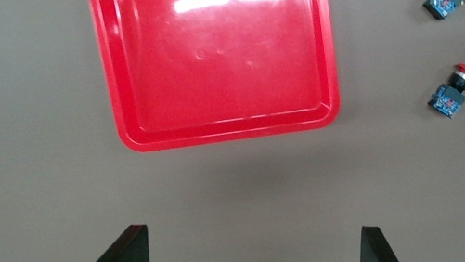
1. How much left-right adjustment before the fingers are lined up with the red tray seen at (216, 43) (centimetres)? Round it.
8 cm to the left
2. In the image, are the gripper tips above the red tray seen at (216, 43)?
no
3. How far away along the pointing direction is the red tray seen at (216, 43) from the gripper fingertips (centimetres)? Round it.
38 cm
